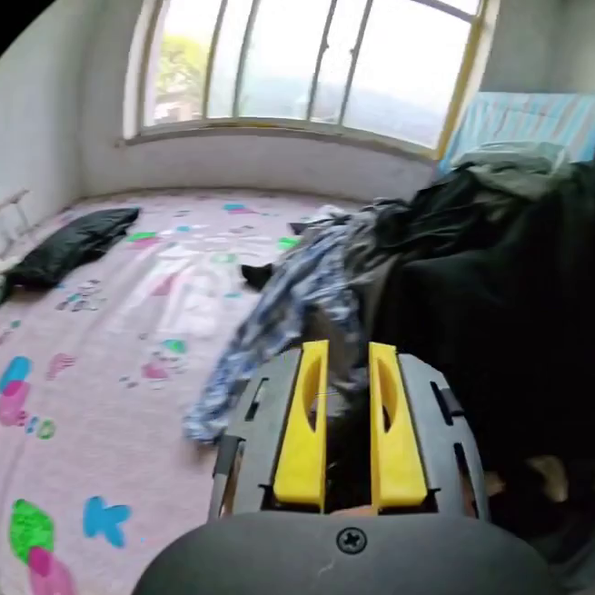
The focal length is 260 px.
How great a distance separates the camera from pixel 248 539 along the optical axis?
3.7 cm

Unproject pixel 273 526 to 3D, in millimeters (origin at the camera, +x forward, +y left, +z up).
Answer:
(40, 7, -47)

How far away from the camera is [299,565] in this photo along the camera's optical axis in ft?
0.103

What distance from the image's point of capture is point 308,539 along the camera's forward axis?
0.036 metres

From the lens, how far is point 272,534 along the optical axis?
0.125 ft

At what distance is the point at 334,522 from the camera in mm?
39

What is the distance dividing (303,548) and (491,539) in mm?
41

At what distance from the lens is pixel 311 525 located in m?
0.039

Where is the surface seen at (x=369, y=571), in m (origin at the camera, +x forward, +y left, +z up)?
(0.028, -0.011, -0.050)

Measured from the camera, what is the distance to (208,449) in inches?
14.02

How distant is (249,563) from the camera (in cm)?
3.2

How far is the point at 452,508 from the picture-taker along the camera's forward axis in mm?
40

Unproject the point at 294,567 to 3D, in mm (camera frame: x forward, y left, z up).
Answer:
(31, 4, -50)
